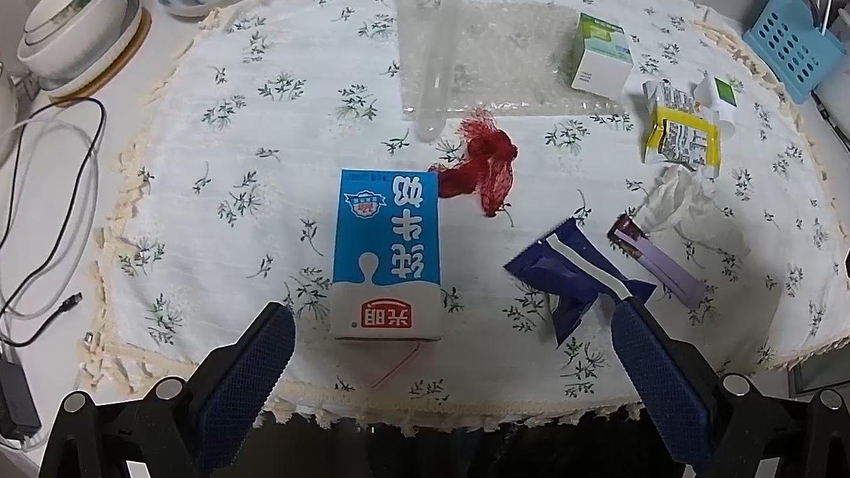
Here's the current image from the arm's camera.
The blue milk carton at (387, 256) — how wide is it in reality? 2.6 in or so.
i need the depth for the blue milk carton at (387, 256) It's 9.2 in away.
